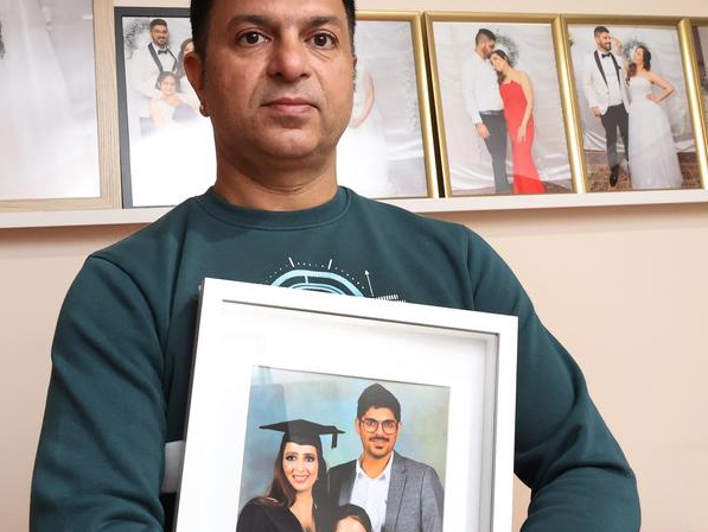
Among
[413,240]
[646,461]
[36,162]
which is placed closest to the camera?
[413,240]

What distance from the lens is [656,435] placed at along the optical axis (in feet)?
8.96

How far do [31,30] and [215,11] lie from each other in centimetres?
113

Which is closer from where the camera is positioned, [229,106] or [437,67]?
[229,106]

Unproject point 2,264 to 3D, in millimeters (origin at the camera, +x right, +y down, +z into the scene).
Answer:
(-813, -3, 2240)

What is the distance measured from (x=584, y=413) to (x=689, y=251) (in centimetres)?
164

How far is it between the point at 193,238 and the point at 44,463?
13.3 inches

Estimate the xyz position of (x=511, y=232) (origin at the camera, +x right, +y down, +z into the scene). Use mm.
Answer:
(410, -90, 2643)

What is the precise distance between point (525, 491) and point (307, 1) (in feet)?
5.53

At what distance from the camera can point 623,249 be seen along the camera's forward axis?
275cm

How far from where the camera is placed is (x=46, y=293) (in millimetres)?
2269

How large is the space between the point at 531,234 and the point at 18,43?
1391 millimetres

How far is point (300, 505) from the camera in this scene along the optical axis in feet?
3.68

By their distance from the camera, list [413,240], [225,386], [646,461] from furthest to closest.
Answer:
[646,461] > [413,240] > [225,386]

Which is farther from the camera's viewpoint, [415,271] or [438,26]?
[438,26]

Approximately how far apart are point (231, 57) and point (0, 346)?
125cm

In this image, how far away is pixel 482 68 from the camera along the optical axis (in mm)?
2615

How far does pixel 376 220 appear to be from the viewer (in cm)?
135

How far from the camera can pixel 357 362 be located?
119cm

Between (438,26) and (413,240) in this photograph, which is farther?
(438,26)

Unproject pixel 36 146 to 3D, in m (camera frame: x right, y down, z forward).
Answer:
(-0.74, -0.28, 2.25)

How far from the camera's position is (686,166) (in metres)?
2.77

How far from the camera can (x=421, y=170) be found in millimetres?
2520
